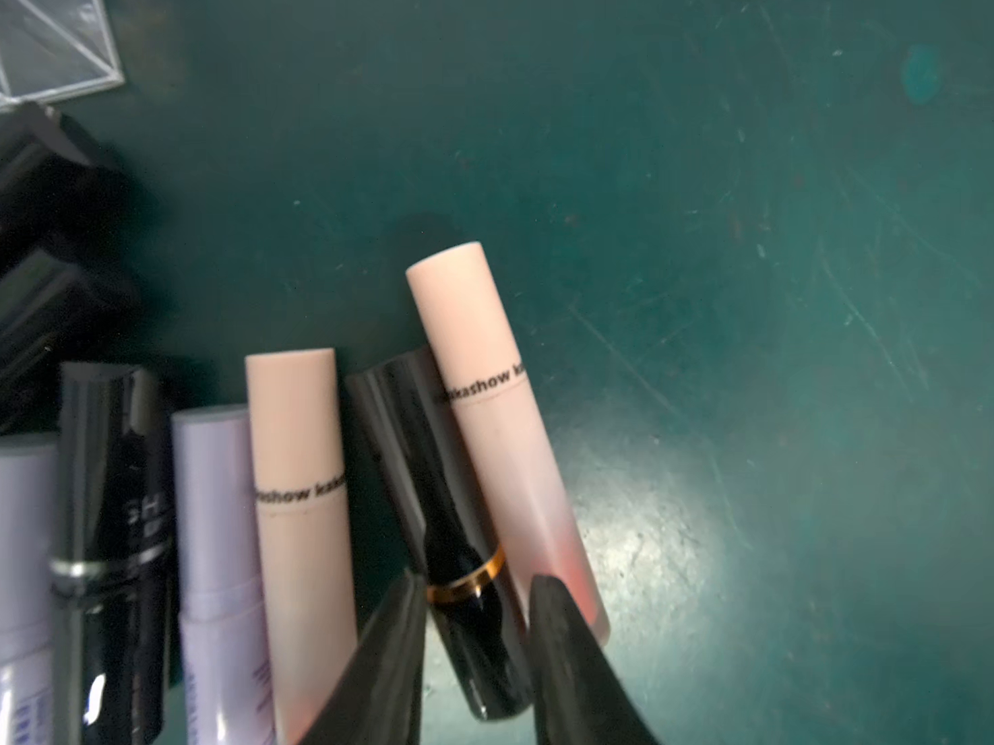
Sweeping the black tube seen at column 25, row 180 farther from the black lipstick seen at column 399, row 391: fingers go on which side of the black tube seen at column 25, row 180, left or right, in the camera view? right
Which way do you tap the black tube seen at column 25, row 180, right or left in this view, to close the gap between it and the black lipstick? right
